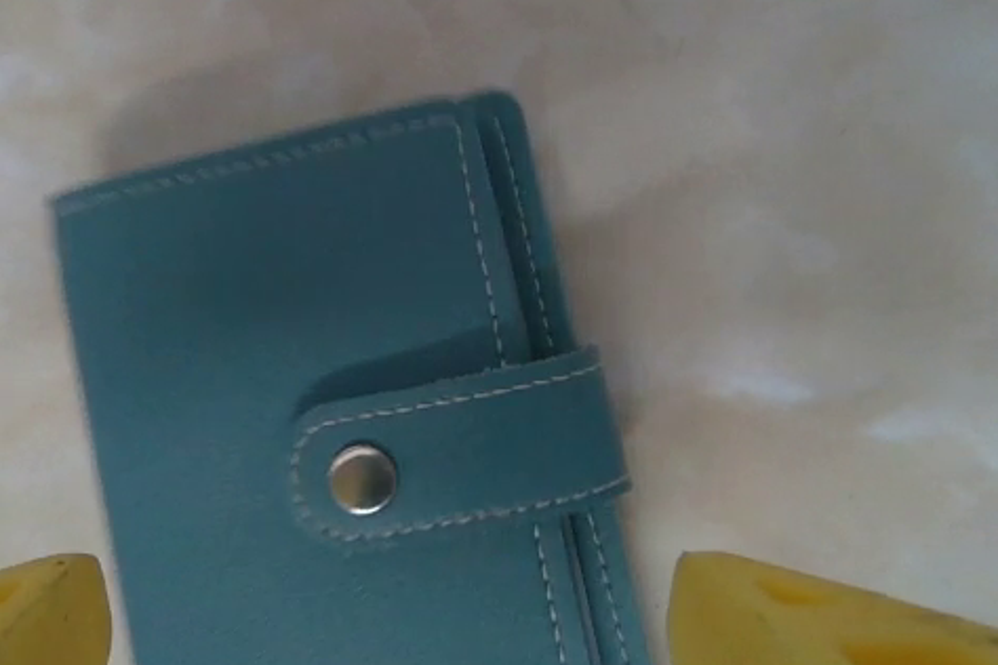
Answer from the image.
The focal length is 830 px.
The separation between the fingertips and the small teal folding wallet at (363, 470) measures 2.6 centimetres.
